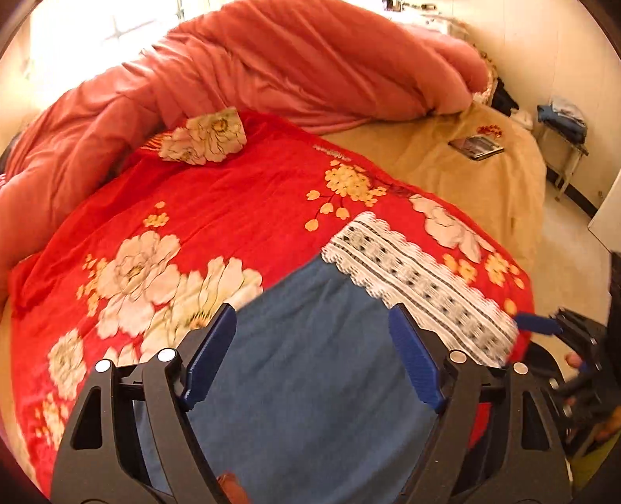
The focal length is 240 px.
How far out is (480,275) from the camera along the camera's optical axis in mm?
206

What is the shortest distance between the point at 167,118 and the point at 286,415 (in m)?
0.500

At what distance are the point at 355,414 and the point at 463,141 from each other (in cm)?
53.2

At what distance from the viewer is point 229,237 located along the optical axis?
0.926 ft

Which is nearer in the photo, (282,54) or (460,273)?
(460,273)

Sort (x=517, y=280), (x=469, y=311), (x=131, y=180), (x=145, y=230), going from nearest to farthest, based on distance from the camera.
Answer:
(x=469, y=311), (x=517, y=280), (x=145, y=230), (x=131, y=180)

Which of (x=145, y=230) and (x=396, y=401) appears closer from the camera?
(x=396, y=401)

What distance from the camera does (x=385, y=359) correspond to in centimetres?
16.9

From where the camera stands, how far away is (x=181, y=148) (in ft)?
1.147

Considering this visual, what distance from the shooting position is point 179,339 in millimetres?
205

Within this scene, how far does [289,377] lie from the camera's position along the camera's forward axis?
16.9 centimetres

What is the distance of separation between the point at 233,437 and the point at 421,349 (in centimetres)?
15.9

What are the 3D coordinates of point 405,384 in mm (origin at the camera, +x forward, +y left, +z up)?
(155, -72, -101)

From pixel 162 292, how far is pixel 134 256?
3.68 inches

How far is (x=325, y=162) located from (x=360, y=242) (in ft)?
0.557

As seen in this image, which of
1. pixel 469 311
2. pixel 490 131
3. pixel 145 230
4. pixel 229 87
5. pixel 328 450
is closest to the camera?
pixel 328 450

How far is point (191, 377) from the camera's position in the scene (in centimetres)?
6.5

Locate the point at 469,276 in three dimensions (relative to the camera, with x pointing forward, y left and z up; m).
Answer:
(0.205, -0.160, -0.025)

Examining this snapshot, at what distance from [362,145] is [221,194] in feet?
0.836

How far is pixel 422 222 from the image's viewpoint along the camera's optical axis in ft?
0.830

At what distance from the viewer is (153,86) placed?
0.983 ft

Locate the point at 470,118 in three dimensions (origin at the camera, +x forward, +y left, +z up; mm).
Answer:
(473, -432, 357)

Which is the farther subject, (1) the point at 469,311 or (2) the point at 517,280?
(2) the point at 517,280
